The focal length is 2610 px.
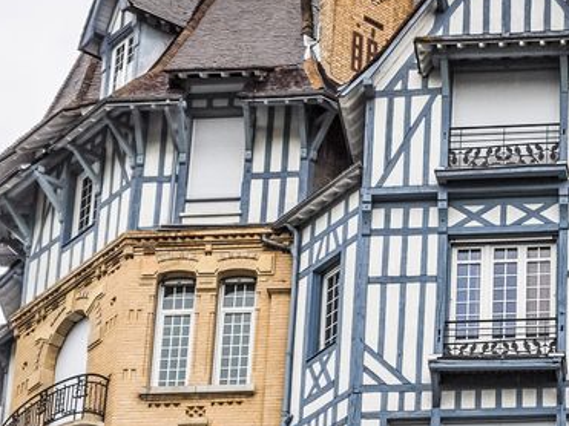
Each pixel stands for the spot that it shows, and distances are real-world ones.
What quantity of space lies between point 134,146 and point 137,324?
3.15 metres

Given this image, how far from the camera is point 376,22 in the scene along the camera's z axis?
4385 cm

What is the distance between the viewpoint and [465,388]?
38.1m

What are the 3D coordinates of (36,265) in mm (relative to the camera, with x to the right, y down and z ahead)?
(-4202, 900, 44669)

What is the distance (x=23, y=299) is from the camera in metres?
44.7

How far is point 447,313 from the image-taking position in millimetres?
38746

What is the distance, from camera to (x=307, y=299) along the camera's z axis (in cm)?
4045

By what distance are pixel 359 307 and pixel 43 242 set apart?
7731mm

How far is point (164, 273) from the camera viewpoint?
136ft

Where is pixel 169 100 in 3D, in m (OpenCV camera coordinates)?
(-1.83, -1.80, 42.07)

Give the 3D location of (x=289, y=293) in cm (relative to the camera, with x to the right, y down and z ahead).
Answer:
(7, 126, 4113)

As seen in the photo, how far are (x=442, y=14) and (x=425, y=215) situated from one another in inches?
129

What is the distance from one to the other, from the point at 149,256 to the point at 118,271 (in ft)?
1.88

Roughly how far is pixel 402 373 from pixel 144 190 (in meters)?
6.19

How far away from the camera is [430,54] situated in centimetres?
4013

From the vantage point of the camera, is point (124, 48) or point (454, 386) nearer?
point (454, 386)

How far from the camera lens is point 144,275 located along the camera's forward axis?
41.5m

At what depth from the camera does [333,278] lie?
40.4 meters

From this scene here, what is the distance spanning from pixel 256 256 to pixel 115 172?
123 inches
